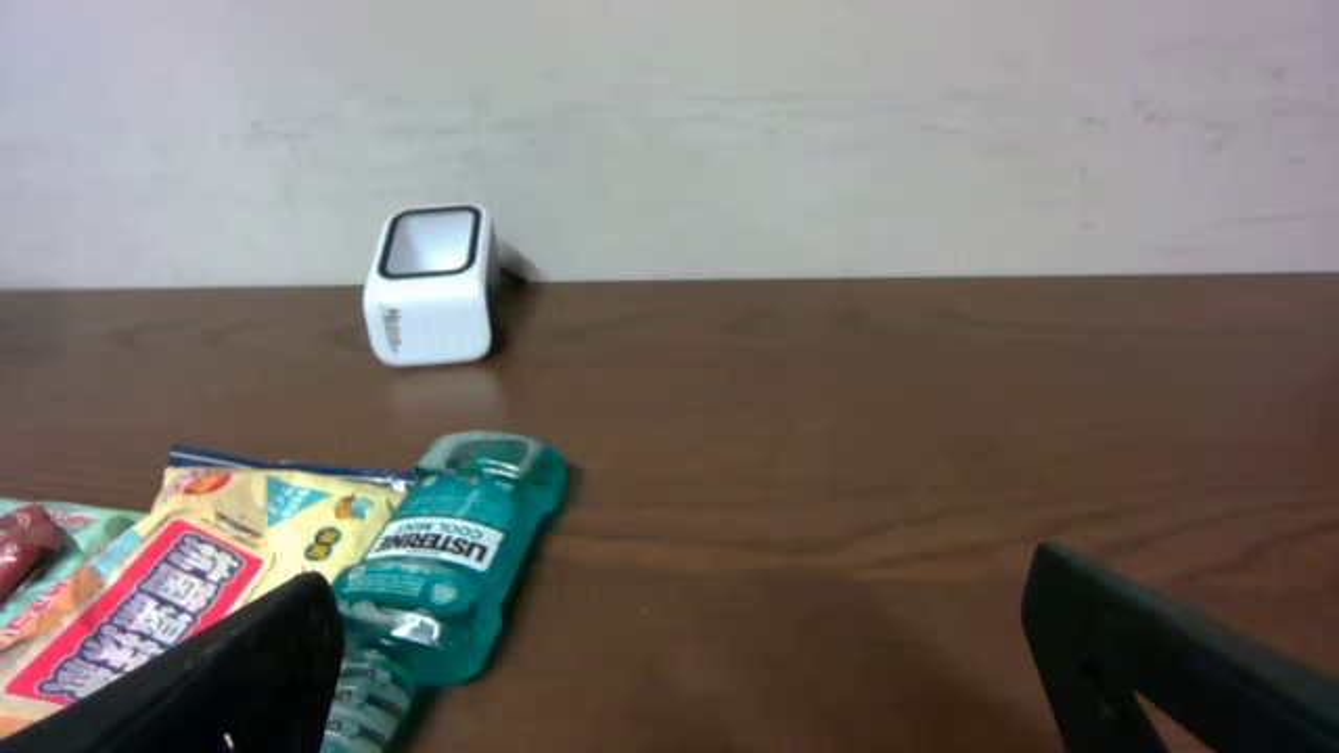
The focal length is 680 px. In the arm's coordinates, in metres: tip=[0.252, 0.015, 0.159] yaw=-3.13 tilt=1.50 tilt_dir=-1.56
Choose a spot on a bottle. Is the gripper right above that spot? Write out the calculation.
Bottle: pixel (425, 592)
Where the gripper would land: below the image
Error right in the image ≈ -0.100 m
Error up in the image ≈ 0.124 m
Image right, in the arm's axes = (cos(yaw), sin(yaw)) = (cos(-3.13), sin(-3.13)) = (-1.000, -0.012)
Image up, in the arm's axes = (-sin(yaw), cos(yaw)) = (0.012, -1.000)
Move = error right * image right + error up * image up = -0.100 * (-1.000, -0.012) + 0.124 * (0.012, -1.000) = (0.101, -0.123) m
Target = tip + move = (0.252, 0.015) + (0.101, -0.123) = (0.353, -0.108) m
Distance to move = sqrt(0.101^2 + (-0.123)^2) = 0.159 m
Lined up (within 0.02 m)? 0.159 >= 0.02, so no
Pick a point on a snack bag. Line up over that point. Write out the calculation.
Snack bag: pixel (239, 530)
Where the gripper would land: below the image
Error right in the image ≈ -0.195 m
Error up in the image ≈ 0.162 m
Image right, in the arm's axes = (cos(yaw), sin(yaw)) = (cos(-3.13), sin(-3.13)) = (-1.000, -0.012)
Image up, in the arm's axes = (-sin(yaw), cos(yaw)) = (0.012, -1.000)
Move = error right * image right + error up * image up = -0.195 * (-1.000, -0.012) + 0.162 * (0.012, -1.000) = (0.197, -0.160) m
Target = tip + move = (0.252, 0.015) + (0.197, -0.160) = (0.449, -0.145) m
Distance to move = sqrt(0.197^2 + (-0.160)^2) = 0.254 m
Lined up already (within 0.02 m)? 0.254 >= 0.02, so no
